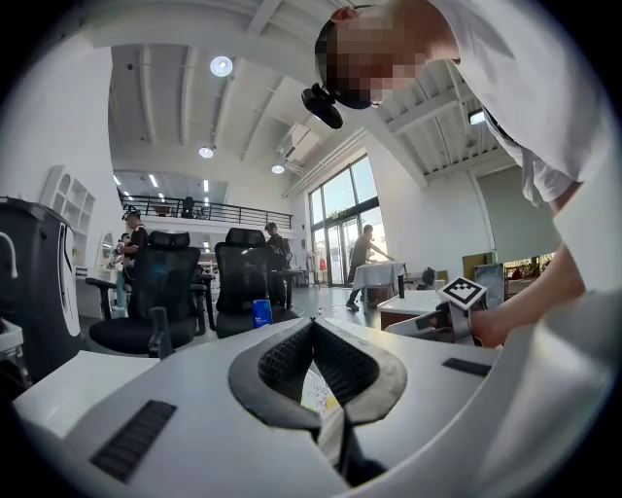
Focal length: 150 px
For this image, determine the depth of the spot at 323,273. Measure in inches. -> About 225.6 inches from the camera.
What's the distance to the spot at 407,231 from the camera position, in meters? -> 3.193 meters from the camera.
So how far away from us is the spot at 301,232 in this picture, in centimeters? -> About 652.7 centimeters.
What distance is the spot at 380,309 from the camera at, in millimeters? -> Looks like 857 millimeters.
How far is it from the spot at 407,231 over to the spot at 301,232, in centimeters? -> Roughly 432.6 centimeters.
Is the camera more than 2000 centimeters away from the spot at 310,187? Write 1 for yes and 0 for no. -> 0
